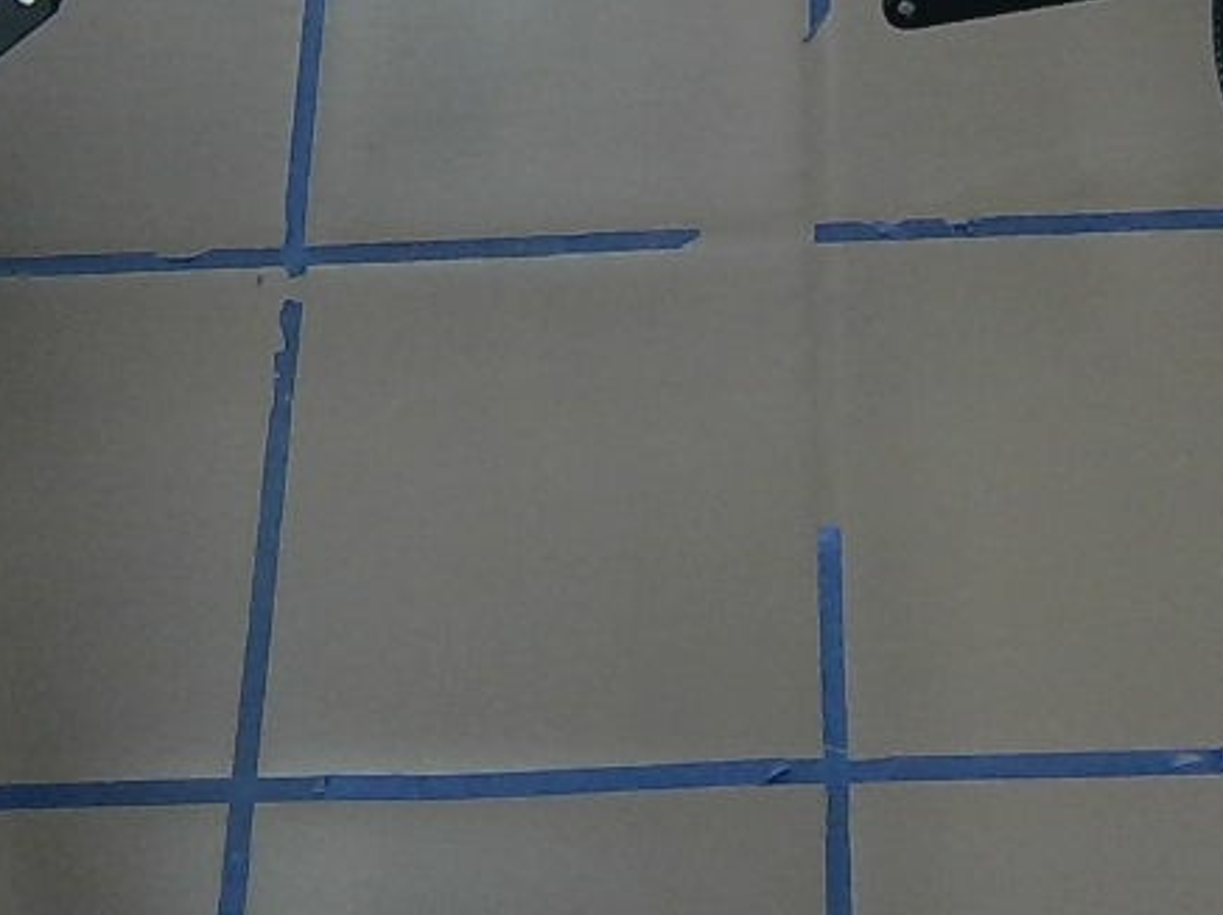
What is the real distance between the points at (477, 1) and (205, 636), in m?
0.324
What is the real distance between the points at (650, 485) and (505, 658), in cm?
9.5
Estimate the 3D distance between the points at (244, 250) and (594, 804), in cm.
30.4
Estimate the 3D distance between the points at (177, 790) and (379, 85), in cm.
33.3
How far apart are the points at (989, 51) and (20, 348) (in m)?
0.462
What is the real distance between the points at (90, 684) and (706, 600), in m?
0.260
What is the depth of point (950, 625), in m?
0.805
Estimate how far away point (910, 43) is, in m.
0.919
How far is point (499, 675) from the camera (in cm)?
80.6
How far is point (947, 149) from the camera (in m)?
0.899
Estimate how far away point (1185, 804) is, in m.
0.770
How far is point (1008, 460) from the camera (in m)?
0.834
